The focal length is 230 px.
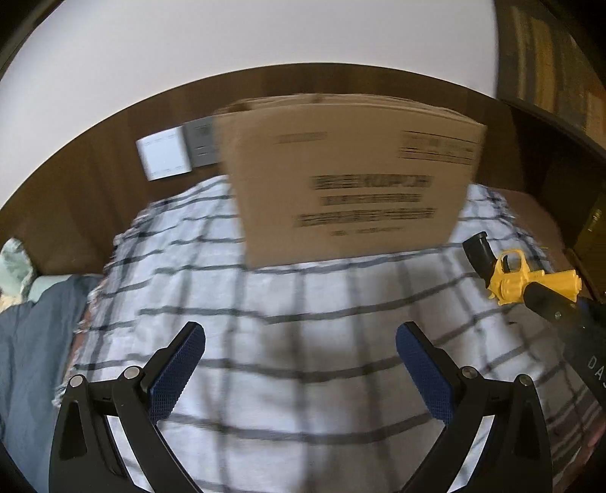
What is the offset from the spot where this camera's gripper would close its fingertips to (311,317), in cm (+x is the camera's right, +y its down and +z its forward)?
(1.0, 1.6, 6.1)

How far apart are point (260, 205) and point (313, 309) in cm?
9.8

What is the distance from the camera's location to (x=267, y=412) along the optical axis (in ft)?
0.449

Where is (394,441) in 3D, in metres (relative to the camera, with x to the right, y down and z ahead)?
(0.064, 0.126, 0.113)

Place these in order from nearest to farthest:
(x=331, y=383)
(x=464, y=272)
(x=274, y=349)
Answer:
1. (x=331, y=383)
2. (x=274, y=349)
3. (x=464, y=272)

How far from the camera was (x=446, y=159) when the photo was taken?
160mm

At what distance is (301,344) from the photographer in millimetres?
175

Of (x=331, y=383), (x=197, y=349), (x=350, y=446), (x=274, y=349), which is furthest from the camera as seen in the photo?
(x=274, y=349)

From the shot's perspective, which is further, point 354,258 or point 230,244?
point 230,244

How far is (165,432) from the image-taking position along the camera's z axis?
11.8 centimetres

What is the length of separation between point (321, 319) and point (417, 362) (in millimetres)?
114

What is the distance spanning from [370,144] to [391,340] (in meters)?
0.153

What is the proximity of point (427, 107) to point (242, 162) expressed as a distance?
0.240m

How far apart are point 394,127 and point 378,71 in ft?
0.762

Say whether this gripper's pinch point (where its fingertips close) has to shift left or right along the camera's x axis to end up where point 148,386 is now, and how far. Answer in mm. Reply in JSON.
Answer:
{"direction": "left", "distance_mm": 50}

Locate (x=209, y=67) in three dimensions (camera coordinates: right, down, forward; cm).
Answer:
(-15.3, -31.9, 27.2)

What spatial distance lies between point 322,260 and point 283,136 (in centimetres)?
12.8

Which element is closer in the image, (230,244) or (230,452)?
(230,452)

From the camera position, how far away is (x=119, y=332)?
0.193 meters

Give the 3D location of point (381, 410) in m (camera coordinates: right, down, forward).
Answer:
(0.057, 0.108, 0.132)

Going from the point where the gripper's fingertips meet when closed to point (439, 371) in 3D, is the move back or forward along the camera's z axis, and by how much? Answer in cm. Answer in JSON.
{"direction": "back", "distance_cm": 6.6}

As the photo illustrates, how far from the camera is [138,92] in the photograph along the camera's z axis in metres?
0.272

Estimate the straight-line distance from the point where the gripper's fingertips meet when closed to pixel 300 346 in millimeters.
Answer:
56

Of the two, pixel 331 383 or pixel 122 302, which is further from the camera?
pixel 122 302

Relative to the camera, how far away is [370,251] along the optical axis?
0.229m

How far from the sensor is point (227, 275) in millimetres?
225

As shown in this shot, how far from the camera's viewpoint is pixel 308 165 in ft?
0.531
